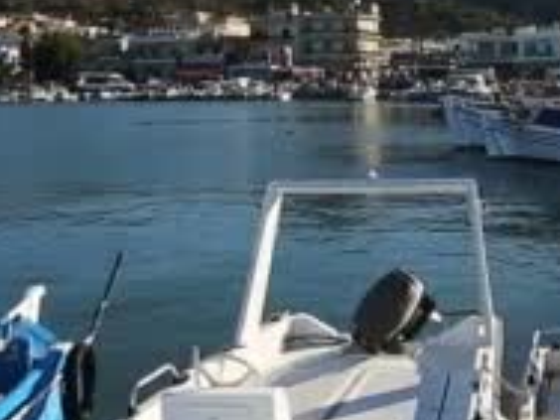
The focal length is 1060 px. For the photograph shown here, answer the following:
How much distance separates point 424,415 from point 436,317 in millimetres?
3404

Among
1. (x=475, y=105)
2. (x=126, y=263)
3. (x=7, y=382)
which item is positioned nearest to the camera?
(x=7, y=382)

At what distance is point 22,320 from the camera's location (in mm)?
15033

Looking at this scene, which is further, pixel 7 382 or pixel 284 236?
pixel 284 236

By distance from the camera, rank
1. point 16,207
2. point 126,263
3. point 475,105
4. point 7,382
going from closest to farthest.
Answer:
point 7,382, point 126,263, point 16,207, point 475,105

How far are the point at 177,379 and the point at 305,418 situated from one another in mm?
1688

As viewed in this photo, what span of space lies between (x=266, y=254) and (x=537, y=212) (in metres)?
28.9

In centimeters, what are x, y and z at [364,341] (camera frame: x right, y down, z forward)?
(93, 141, 1156)

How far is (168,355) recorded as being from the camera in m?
20.0

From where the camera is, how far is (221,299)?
25053 mm

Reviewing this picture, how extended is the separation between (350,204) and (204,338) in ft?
69.6

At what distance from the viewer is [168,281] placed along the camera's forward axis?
27556 mm

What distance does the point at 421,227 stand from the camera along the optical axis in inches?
1384

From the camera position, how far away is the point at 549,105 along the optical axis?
56.5 meters

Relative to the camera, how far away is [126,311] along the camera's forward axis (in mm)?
24205

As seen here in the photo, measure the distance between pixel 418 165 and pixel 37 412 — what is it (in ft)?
157

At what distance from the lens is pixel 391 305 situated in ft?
38.1

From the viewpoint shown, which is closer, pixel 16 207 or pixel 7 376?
pixel 7 376

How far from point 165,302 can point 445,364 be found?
15028 mm

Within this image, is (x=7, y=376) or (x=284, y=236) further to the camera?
(x=284, y=236)

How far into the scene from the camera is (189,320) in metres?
23.0

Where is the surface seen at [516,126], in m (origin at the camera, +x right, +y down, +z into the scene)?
(13.24, -4.64, 58.34)

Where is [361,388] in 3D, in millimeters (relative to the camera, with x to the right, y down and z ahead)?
(790, 1675, 10133)
